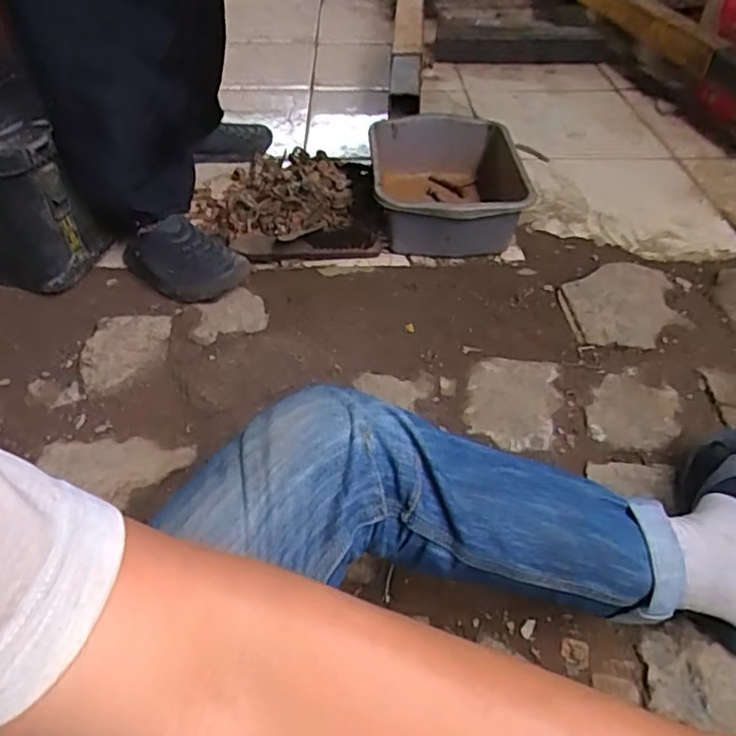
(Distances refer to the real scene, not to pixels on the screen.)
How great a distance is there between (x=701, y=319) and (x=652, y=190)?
1.449 ft

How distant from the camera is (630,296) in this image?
3.065ft

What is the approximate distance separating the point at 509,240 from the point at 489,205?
0.089m

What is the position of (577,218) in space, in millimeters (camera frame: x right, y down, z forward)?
(382, -274, 1131)

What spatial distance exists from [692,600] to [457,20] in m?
1.861

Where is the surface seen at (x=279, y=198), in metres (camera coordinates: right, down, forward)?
(-0.157, -0.302, 1.102)

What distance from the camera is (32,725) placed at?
173mm

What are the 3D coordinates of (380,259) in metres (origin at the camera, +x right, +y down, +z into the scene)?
(0.021, -0.183, 1.044)

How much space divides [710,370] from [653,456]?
0.176 metres

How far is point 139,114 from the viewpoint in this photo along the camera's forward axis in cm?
89.8

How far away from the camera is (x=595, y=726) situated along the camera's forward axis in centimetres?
23.0

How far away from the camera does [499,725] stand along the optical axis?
0.219 m

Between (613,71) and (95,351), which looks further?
(613,71)

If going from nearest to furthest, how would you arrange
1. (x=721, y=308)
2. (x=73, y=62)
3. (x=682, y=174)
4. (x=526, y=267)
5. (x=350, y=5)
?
1. (x=73, y=62)
2. (x=721, y=308)
3. (x=526, y=267)
4. (x=682, y=174)
5. (x=350, y=5)

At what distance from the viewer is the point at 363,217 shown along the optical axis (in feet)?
3.640

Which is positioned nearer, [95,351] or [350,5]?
[95,351]

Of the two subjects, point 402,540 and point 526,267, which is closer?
point 402,540

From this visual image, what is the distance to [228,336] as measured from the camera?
0.882 metres

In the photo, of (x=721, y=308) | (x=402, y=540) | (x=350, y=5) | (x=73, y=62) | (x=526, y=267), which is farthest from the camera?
(x=350, y=5)

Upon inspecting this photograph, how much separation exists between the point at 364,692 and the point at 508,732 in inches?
2.16

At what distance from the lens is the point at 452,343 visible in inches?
35.54

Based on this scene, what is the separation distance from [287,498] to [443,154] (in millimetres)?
926

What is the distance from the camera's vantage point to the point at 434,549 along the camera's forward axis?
1.577 ft
